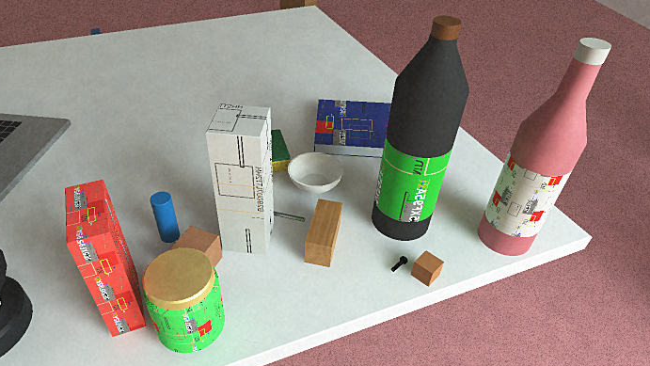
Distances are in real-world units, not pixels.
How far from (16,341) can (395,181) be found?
510 millimetres

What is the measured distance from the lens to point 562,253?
699mm

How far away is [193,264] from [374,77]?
0.72 meters

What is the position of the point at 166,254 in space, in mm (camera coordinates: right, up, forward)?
(-181, -82, 495)

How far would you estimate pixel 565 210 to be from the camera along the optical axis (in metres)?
1.92

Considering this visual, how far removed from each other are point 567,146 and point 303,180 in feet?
1.27

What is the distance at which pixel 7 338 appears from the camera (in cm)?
48.8

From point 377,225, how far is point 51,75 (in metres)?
0.85

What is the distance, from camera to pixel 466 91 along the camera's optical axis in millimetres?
536

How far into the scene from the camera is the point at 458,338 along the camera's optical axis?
4.685ft

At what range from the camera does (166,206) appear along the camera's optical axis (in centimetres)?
59.7

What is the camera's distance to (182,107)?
924mm

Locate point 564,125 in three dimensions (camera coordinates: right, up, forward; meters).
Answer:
(0.274, 0.065, 0.534)

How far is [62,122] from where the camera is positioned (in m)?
0.84
